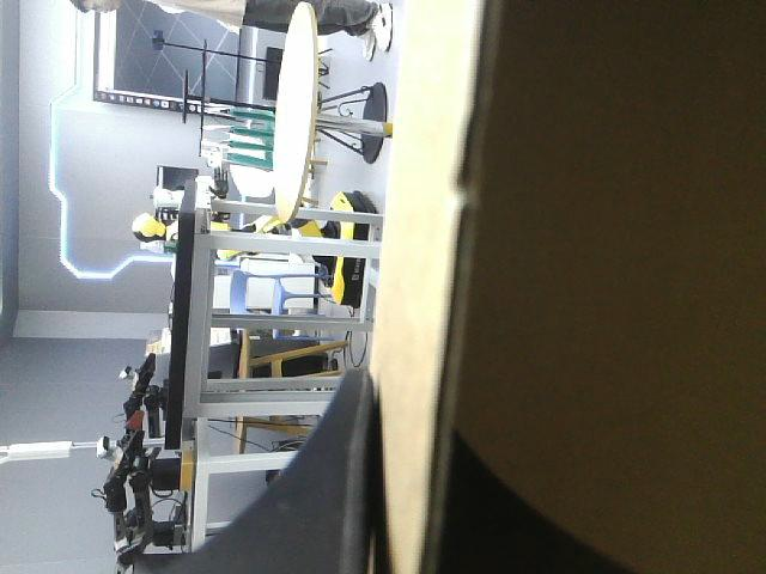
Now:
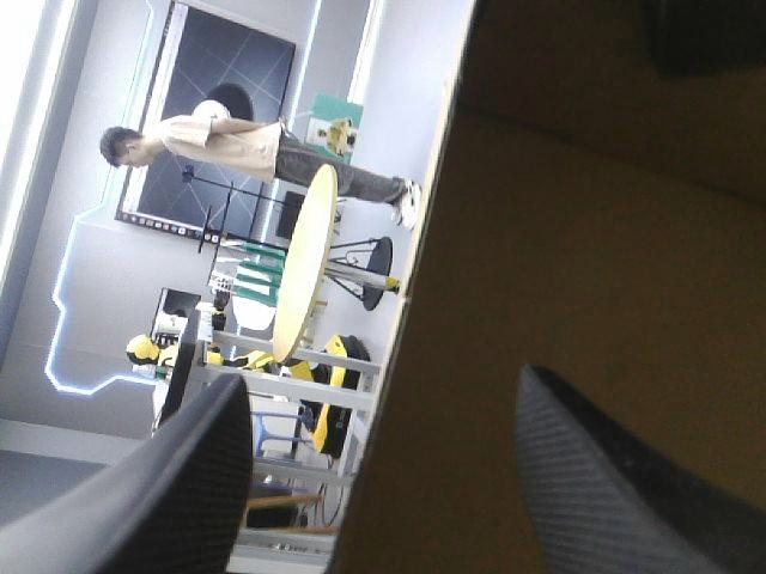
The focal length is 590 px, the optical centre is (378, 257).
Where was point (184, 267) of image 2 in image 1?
[174, 141]
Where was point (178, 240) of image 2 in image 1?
[163, 115]
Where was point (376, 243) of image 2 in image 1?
[369, 91]
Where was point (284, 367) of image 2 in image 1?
[293, 229]
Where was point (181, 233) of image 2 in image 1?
[164, 107]
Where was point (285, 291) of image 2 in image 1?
[278, 148]
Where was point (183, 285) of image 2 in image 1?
[177, 160]
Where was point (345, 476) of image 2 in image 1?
[366, 322]
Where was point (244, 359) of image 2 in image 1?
[252, 225]
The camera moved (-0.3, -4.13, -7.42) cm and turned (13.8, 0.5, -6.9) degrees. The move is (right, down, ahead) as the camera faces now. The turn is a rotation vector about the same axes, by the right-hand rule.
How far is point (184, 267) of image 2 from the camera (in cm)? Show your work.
In image 1: (174, 141)
Lens distortion: small
Without the rotation = (174, 141) rotated by (-13.8, -0.5, 6.9) degrees = (180, 261)
Shift in y = 261 - 267 = -6 px, too small to triangulate
Depth ≈ 557.0 cm
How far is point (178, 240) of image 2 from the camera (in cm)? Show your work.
In image 1: (163, 115)
Lens distortion: small
Without the rotation = (163, 115) rotated by (-13.8, -0.5, 6.9) degrees = (174, 235)
Shift in y = 235 - 240 = -5 px, too small to triangulate
Depth ≈ 555.9 cm
